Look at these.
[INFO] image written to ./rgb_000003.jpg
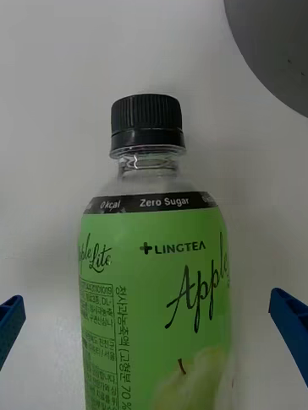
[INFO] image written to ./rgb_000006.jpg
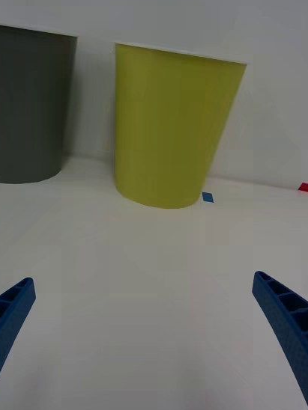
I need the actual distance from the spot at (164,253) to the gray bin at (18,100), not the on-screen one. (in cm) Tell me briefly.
Roughly 29.4 cm in a straight line.
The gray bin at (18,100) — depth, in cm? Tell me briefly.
The gray bin at (18,100) sits about 40.3 cm away.
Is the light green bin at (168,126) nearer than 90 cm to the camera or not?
yes
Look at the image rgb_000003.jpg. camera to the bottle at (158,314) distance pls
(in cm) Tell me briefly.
Around 11.3 cm.
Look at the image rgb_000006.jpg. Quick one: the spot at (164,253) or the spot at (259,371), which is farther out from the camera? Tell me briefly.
The spot at (164,253), I'd say.
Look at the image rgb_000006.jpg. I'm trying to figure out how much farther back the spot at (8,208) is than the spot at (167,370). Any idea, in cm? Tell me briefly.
It's 16.5 cm deeper.
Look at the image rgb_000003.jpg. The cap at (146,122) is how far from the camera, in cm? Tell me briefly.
It's roughly 13.1 cm from the lens.
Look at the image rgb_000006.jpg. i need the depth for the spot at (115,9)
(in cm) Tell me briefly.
That's 48.7 cm.
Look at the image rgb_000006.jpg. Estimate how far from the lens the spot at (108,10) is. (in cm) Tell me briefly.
Around 48.8 cm.
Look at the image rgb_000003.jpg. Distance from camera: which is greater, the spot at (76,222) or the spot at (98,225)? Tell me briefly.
The spot at (76,222) is the farther one.
